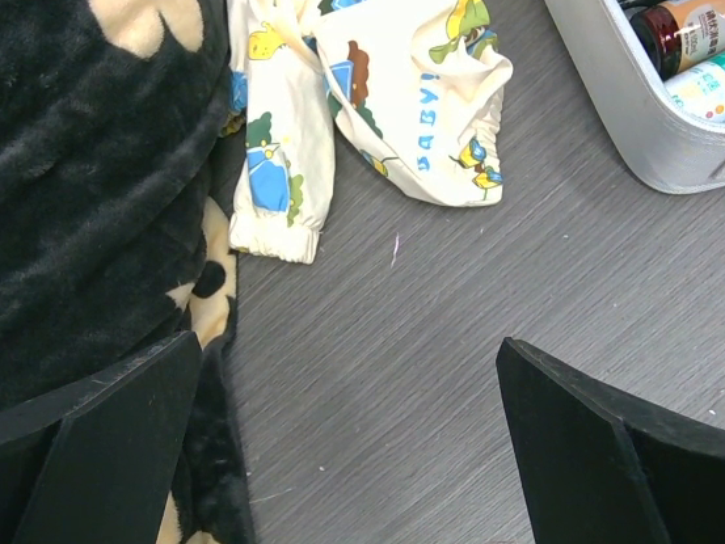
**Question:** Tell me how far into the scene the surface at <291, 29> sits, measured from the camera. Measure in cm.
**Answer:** In this image, the depth of the surface at <291, 29> is roughly 35.9 cm.

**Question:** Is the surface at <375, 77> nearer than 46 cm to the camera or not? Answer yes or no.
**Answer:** Yes

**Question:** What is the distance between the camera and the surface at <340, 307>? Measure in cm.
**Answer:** Along the camera's viewing axis, the surface at <340, 307> is 37.1 cm out.

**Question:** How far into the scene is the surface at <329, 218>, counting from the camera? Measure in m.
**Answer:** From the lens, the surface at <329, 218> is about 0.390 m away.

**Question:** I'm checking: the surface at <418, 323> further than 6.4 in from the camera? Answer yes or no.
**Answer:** Yes

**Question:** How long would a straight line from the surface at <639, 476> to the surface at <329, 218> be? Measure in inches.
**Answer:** From the surface at <639, 476> to the surface at <329, 218> it is 12.9 in.

